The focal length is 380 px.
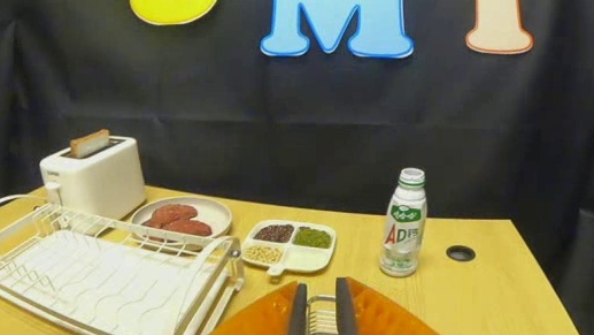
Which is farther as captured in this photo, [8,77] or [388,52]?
[8,77]

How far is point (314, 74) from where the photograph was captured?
0.833 m

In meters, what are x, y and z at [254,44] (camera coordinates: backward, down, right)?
(-0.830, -0.326, -0.103)

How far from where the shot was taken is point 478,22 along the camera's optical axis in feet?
2.361

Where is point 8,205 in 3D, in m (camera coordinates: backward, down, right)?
(-0.715, 0.126, -0.705)

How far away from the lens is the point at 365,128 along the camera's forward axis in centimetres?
85.5

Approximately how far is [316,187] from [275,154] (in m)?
0.136

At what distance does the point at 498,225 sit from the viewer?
0.722m

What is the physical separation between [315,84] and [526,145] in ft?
1.766

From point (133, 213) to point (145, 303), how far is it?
0.348m

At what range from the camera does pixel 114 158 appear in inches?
27.42

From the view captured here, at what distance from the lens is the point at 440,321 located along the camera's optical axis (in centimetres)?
45.8

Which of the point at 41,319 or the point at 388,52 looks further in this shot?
the point at 388,52

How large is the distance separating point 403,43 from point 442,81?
0.437 ft

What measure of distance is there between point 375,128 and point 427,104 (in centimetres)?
13.9

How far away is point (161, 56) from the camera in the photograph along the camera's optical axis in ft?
2.861

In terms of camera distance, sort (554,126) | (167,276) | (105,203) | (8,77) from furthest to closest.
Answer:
(8,77), (554,126), (105,203), (167,276)

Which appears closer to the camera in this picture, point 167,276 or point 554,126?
point 167,276

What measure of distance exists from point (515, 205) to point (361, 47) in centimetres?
59.2

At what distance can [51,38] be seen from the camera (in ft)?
2.874

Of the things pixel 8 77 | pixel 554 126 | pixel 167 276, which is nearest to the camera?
pixel 167 276

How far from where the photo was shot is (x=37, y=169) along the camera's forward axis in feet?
3.349

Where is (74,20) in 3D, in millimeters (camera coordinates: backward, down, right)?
(-854, -454, -645)
